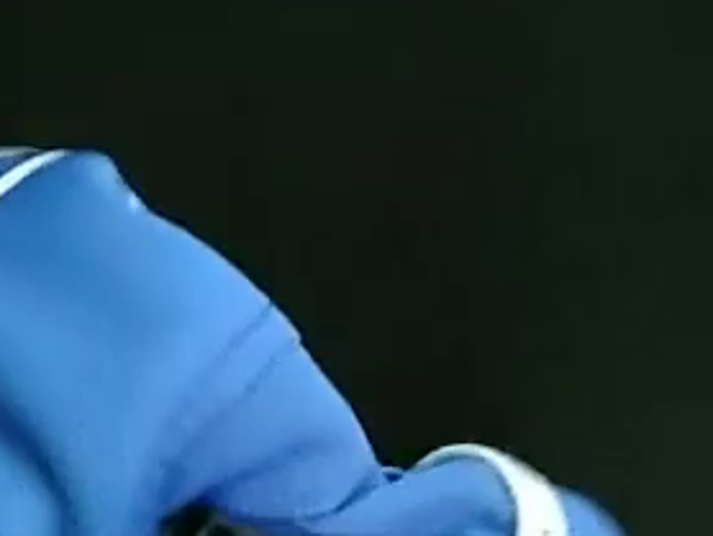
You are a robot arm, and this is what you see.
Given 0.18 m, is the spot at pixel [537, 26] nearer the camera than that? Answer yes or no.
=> no
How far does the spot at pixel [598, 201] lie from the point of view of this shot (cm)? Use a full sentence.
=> The spot at pixel [598, 201] sits 36.6 cm from the camera.
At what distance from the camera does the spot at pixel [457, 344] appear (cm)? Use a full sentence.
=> Measured from the camera, the spot at pixel [457, 344] is 34.5 cm away.
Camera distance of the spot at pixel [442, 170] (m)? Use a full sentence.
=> The z-distance from the camera to the spot at pixel [442, 170] is 0.370 m.
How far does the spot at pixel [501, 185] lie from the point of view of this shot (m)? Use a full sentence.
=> Looking through the camera, the spot at pixel [501, 185] is about 0.369 m away.
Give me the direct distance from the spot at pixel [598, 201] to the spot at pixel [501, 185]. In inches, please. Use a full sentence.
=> A string stretched from the spot at pixel [598, 201] to the spot at pixel [501, 185] would measure 1.2 in.
